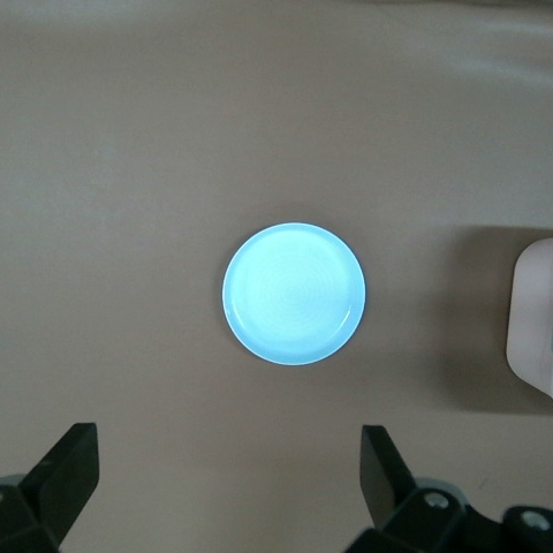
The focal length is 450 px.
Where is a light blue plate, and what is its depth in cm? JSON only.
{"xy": [294, 294], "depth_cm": 59.5}
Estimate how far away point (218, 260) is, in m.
0.593
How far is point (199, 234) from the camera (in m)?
0.590
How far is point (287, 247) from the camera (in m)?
0.588
